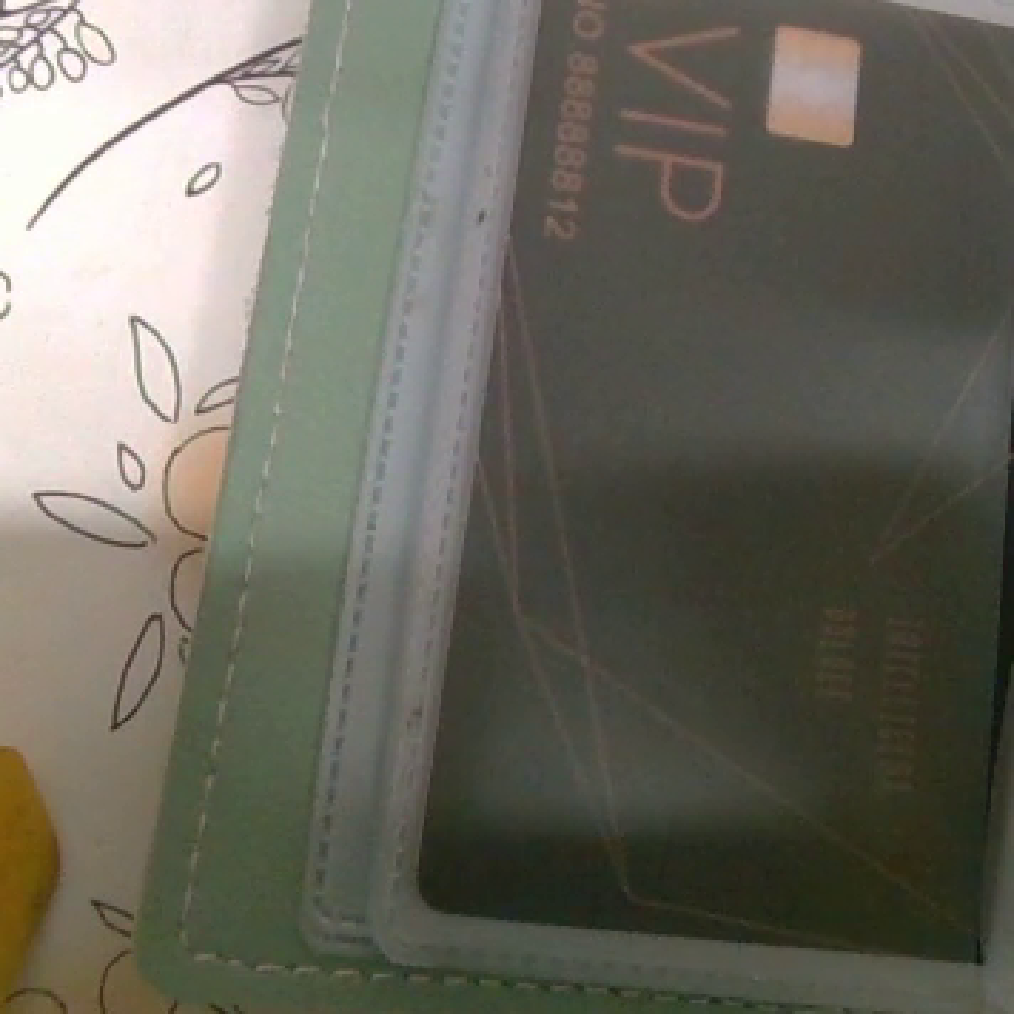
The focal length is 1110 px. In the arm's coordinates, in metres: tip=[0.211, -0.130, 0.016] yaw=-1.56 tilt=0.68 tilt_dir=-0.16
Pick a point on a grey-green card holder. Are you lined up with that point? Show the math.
Grey-green card holder: at (249, 553)
Spot straight below the gripper: (577, 789)
Error right in the picture ≈ -0.028 m
Error up in the picture ≈ 0.019 m
Picture right, in the arm's axes = (cos(yaw), sin(yaw)) = (cos(-1.56), sin(-1.56)) = (0.011, -1.000)
Picture up, in the arm's axes = (-sin(yaw), cos(yaw)) = (1.000, 0.011)
Move = error right × picture right + error up × picture up = -0.028 × (0.011, -1.000) + 0.019 × (1.000, 0.011) = (0.019, 0.028) m
Target = tip + move = (0.211, -0.130) + (0.019, 0.028) = (0.230, -0.102) m
Length of the move = √(0.019² + 0.028²) = 0.034 m
Lined up (within 0.02 m)? 0.034 ≥ 0.02, so no
